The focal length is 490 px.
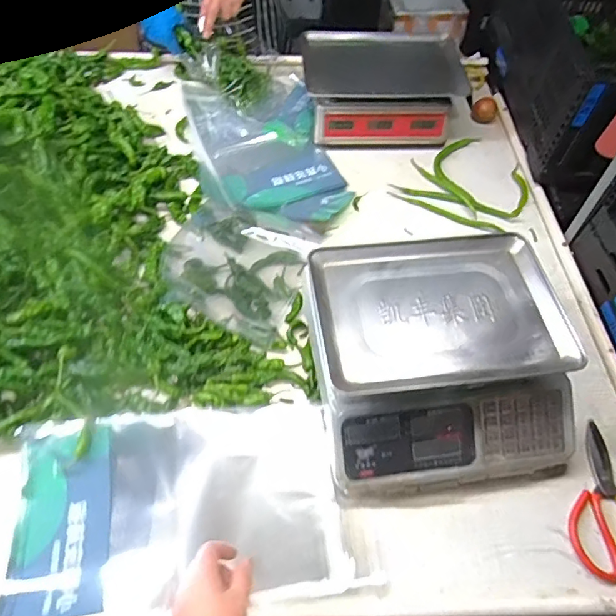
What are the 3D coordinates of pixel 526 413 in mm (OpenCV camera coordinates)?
(296, 143, 667)

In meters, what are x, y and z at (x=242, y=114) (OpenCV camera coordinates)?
(-0.152, -0.451, 1.153)

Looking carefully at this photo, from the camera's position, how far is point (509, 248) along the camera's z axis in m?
0.76

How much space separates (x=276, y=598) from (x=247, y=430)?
214 mm

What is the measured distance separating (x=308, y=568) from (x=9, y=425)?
1.467 ft

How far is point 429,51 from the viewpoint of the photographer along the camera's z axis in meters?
1.08

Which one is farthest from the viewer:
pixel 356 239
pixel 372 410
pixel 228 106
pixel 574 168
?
pixel 228 106

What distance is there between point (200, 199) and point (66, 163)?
24.0 cm

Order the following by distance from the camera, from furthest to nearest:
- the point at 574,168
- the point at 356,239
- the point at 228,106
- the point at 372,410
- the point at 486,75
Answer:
the point at 486,75, the point at 228,106, the point at 574,168, the point at 356,239, the point at 372,410

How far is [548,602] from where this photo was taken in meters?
0.59

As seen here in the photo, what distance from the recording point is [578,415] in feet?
2.48

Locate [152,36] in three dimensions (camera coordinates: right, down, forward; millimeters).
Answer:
(-352, -616, 1121)

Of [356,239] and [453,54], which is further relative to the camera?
[453,54]

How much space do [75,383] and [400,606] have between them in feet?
1.71

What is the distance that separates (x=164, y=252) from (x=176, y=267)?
0.115 feet

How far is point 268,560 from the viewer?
623 mm

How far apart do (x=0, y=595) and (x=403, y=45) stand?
1193mm

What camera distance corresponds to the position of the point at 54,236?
81.5 cm

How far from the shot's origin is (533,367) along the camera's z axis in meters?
0.63

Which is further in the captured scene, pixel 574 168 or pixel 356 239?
pixel 574 168

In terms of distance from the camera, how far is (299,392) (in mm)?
744

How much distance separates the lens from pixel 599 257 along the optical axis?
0.84 meters
